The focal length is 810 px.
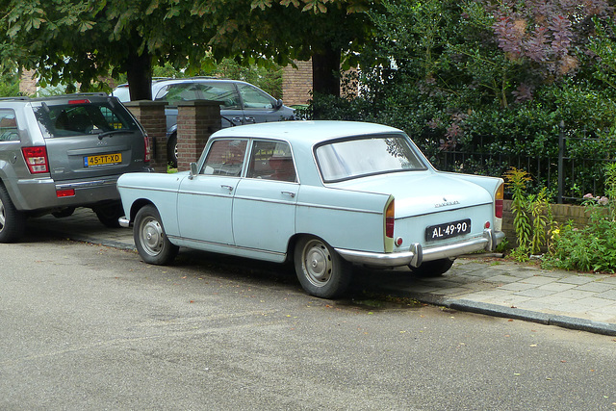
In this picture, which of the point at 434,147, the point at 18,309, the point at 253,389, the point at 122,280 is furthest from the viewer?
the point at 434,147

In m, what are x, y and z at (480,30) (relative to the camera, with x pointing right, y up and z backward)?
(2.13, 2.16, -9.99)

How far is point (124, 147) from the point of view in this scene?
11422mm

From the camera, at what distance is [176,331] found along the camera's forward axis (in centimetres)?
636

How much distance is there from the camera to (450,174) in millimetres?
8289

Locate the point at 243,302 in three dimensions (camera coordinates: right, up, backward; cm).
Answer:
(-58, -89, -739)

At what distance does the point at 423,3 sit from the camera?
33.4 feet

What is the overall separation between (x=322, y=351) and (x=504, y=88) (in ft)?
17.4

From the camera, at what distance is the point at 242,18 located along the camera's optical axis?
11.1 m

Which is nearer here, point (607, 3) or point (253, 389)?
point (253, 389)

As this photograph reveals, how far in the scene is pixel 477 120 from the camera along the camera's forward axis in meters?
9.73

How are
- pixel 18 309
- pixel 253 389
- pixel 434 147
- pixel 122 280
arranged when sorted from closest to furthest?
pixel 253 389 → pixel 18 309 → pixel 122 280 → pixel 434 147

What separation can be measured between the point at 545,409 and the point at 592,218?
444 centimetres

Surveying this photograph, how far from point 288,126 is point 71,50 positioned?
25.1 feet

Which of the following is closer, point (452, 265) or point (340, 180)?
point (340, 180)

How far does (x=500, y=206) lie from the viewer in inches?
308

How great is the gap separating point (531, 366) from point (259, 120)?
14043 mm

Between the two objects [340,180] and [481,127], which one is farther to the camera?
[481,127]

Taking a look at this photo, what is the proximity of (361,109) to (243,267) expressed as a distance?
130 inches

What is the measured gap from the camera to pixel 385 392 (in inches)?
194

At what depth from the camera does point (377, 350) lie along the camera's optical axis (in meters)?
5.81

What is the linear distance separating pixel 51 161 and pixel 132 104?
331 centimetres

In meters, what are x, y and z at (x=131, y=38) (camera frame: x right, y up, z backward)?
(-2.98, 2.83, -13.69)
